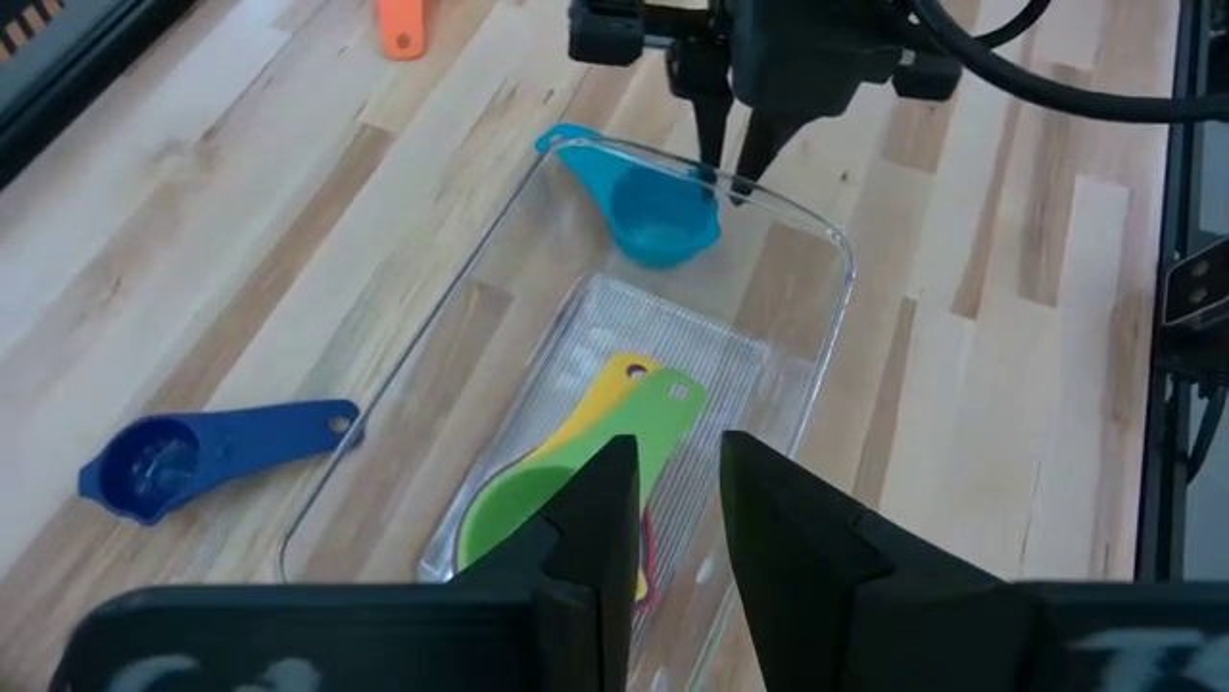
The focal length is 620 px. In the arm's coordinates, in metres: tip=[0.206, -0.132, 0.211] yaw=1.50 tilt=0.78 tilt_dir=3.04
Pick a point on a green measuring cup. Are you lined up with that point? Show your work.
Green measuring cup: at (659, 410)
Going straight down, the gripper lands at: (630, 577)
Offset right in the picture ≈ 0.011 m
Offset up in the picture ≈ 0.067 m
Picture right, in the arm's axes = (cos(yaw), sin(yaw)) = (cos(1.50), sin(1.50)) = (0.071, 0.997)
Picture up, in the arm's axes = (-sin(yaw), cos(yaw)) = (-0.997, 0.071)
Move = offset right · picture right + offset up · picture up = 0.011 · (0.071, 0.997) + 0.067 · (-0.997, 0.071) = (-0.066, 0.016) m
Target = tip + move = (0.206, -0.132) + (-0.066, 0.016) = (0.140, -0.116) m
Distance to move = √((-0.066)² + 0.016²) = 0.068 m
Lined up (within 0.02 m)? 0.068 ≥ 0.02, so no
